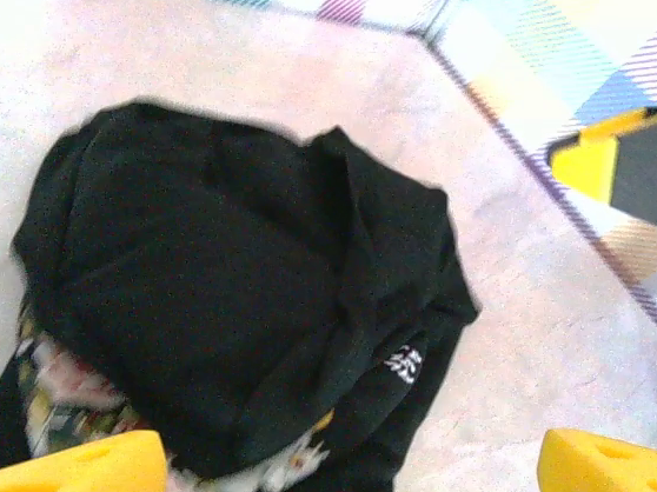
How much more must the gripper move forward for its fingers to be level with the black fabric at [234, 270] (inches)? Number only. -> 7.1
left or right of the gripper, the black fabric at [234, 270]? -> left
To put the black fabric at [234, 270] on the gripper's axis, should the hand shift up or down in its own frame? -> down
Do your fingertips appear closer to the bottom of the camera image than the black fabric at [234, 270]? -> yes
